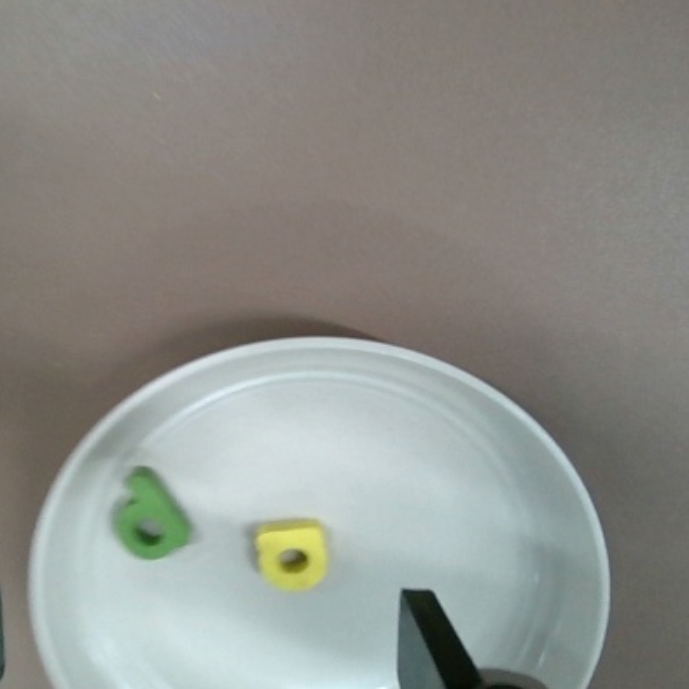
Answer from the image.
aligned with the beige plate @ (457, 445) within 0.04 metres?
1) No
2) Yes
1) No
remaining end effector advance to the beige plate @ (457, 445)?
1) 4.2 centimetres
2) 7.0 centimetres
2) 7.0 centimetres
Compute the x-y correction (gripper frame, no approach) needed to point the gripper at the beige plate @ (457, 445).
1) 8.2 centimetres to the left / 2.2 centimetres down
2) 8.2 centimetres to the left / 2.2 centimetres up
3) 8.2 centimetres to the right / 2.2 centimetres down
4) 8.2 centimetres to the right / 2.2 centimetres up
4) 8.2 centimetres to the right / 2.2 centimetres up
